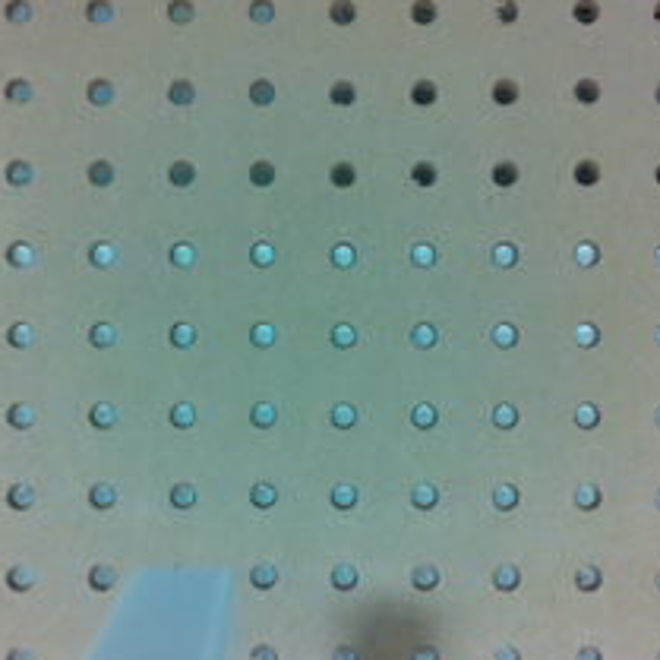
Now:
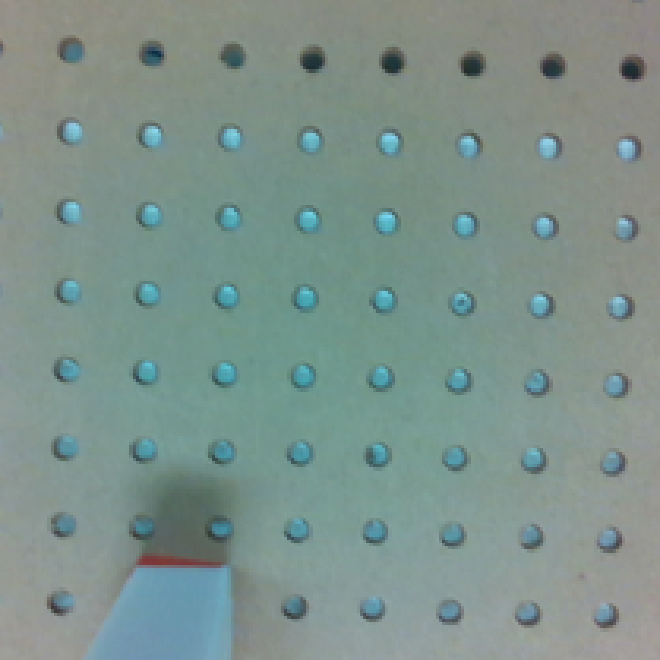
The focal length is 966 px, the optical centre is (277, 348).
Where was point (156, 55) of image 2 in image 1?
[344, 175]
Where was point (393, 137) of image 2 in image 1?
[588, 249]
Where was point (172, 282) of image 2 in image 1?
[367, 403]
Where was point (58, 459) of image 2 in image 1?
[255, 589]
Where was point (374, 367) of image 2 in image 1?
[579, 485]
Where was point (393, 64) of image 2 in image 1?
[584, 176]
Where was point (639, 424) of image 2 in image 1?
out of view
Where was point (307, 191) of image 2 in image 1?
[504, 306]
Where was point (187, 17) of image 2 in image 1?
[377, 137]
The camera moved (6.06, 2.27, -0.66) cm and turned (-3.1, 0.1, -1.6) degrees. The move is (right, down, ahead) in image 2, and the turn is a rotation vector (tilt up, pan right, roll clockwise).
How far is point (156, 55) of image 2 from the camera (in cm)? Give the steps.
Match in image 1: (344, 175)
Lens distortion: small
With the camera's turn undone = (344, 175) rotated by (3.1, -0.1, 1.6) degrees = (349, 122)
Disparity in x = 349 - 156 = 193 px
Pixels from centre = 349 - 277 = 72 px
Depth = (focal length · move right - pixels from centre · move ahead) / disparity = (966 · 6.06 - 72 · (-0.66)) / 193 = (5853.96 - (-47.52)) / 193 = 5901.48 / 193 = 30.6 cm
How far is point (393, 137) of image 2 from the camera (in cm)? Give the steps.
Match in image 1: (588, 249)
Lens distortion: small
With the camera's turn undone = (588, 249) rotated by (3.1, -0.1, 1.6) degrees = (592, 205)
Disparity in x = 592 - 393 = 199 px
Pixels from centre = 592 - 277 = 315 px
Depth = (focal length · move right - pixels from centre · move ahead) / disparity = (966 · 6.06 - 315 · (-0.66)) / 199 = (5853.96 - (-207.9)) / 199 = 6061.86 / 199 = 30.5 cm
